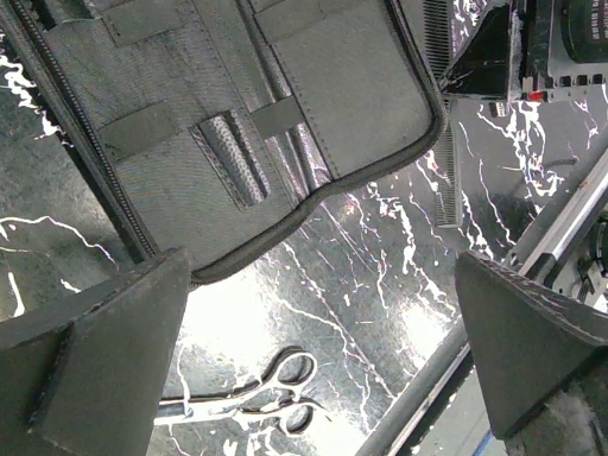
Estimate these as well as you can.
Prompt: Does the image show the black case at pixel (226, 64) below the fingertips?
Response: no

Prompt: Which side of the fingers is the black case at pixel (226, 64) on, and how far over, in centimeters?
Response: left by 5.6 centimeters

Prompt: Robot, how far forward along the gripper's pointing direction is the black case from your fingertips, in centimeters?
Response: 14.7 centimeters

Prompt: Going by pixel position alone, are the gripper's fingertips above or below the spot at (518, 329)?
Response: above

